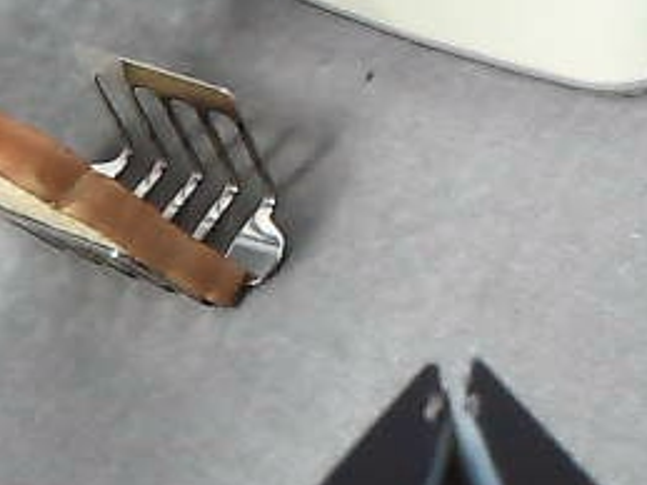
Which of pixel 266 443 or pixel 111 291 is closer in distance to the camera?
pixel 266 443

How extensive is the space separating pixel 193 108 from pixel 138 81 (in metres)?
0.033

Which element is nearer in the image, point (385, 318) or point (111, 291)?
point (385, 318)

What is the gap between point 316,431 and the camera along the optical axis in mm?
420

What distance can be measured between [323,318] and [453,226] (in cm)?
6.2

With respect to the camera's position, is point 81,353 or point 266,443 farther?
point 81,353

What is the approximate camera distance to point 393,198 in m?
0.455

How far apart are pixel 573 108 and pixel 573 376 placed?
11.4 cm

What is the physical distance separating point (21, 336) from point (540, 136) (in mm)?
227

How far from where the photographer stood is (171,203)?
48.3 centimetres

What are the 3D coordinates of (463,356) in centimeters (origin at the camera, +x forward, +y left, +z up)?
(41.4, -5.1, -4.2)

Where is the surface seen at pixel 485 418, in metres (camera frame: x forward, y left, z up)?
(0.113, -0.016, -0.018)

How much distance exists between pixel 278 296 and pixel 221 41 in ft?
0.453

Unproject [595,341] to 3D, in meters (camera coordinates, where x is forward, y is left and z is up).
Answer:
(0.400, -0.098, -0.036)

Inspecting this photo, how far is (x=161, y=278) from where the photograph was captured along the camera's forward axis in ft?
1.374

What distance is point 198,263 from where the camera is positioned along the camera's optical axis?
41.8 cm

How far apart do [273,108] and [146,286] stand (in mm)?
94

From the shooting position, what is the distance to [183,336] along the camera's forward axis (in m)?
0.457

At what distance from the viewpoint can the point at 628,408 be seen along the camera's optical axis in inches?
15.16

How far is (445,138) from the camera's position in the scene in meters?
0.460

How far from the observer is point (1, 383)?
474 millimetres
